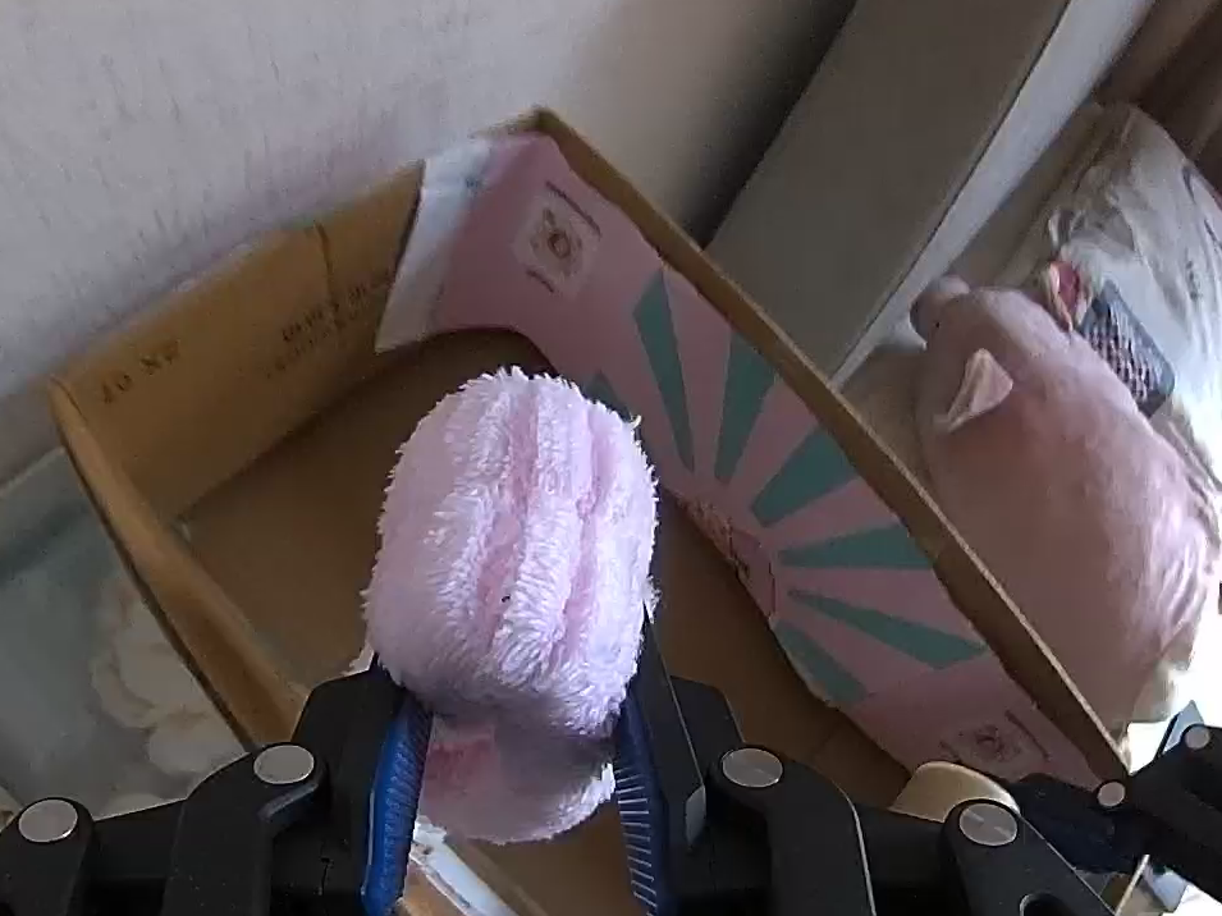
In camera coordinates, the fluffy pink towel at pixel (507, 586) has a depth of 3.8 inches.
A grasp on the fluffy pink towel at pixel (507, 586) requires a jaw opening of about 1.4 inches.
